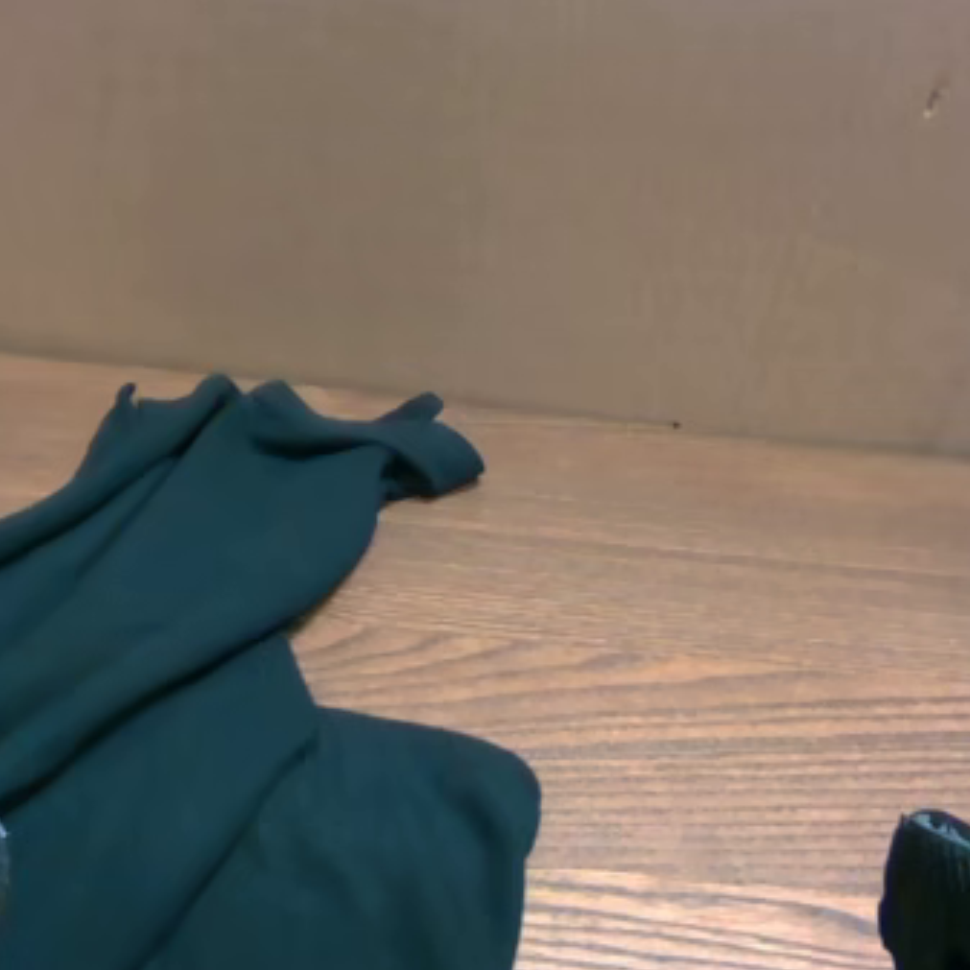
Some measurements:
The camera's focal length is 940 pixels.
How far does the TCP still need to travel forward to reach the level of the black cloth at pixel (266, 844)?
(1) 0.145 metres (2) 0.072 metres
1
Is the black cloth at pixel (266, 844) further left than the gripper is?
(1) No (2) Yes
2
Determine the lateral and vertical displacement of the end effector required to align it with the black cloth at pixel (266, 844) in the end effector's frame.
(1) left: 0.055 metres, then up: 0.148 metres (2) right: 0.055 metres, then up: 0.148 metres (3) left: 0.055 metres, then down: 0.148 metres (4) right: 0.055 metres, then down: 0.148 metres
3
